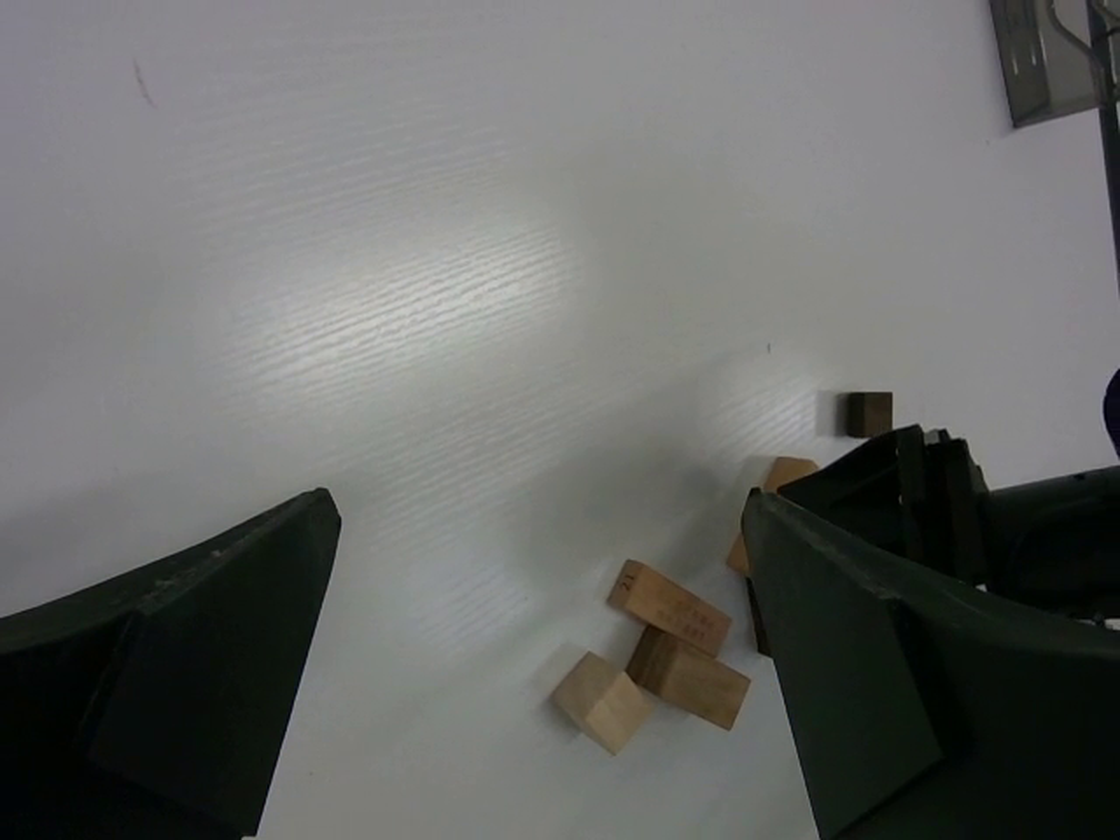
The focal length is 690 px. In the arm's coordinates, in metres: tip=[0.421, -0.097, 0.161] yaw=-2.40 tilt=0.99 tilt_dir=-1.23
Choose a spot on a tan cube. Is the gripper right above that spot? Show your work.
Tan cube: at (597, 695)
Going straight down, the gripper lands at: (359, 471)
Offset right in the image ≈ 0.105 m
Offset up in the image ≈ -0.108 m
Image right, in the arm's axes = (cos(yaw), sin(yaw)) = (cos(-2.40), sin(-2.40)) = (-0.737, -0.675)
Image up, in the arm's axes = (-sin(yaw), cos(yaw)) = (0.675, -0.737)
Move = offset right × image right + offset up × image up = 0.105 × (-0.737, -0.675) + (-0.108) × (0.675, -0.737) = (-0.150, 0.009) m
New position = tip + move = (0.421, -0.097) + (-0.150, 0.009) = (0.271, -0.088) m
Length of the move = √((-0.150)² + 0.009²) = 0.150 m
Lined up (within 0.02 m)? 0.150 ≥ 0.02, so no
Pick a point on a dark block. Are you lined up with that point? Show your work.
Dark block: at (868, 410)
Going straight down, the gripper lands at: (359, 471)
Offset right in the image ≈ 0.316 m
Offset up in the image ≈ 0.025 m
Image right, in the arm's axes = (cos(yaw), sin(yaw)) = (cos(-2.40), sin(-2.40)) = (-0.737, -0.675)
Image up, in the arm's axes = (-sin(yaw), cos(yaw)) = (0.675, -0.737)
Move = offset right × image right + offset up × image up = 0.316 × (-0.737, -0.675) + 0.025 × (0.675, -0.737) = (-0.216, -0.232) m
New position = tip + move = (0.421, -0.097) + (-0.216, -0.232) = (0.205, -0.329) m
Length of the move = √((-0.216)² + (-0.232)²) = 0.317 m
Lined up (within 0.02 m)? 0.317 ≥ 0.02, so no
